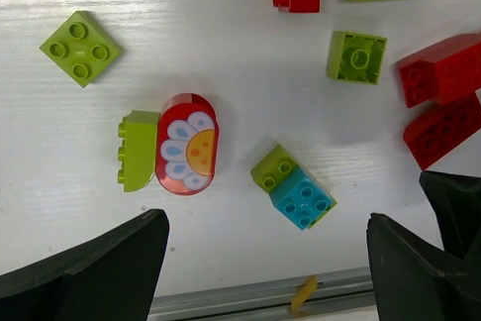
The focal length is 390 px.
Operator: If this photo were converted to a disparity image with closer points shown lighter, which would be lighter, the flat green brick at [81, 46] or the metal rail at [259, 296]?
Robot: The flat green brick
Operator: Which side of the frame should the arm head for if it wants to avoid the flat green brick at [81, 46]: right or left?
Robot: Right
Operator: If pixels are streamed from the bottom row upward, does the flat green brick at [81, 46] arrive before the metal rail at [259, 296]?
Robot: No
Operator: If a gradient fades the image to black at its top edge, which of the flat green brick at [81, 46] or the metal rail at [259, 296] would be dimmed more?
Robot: The flat green brick
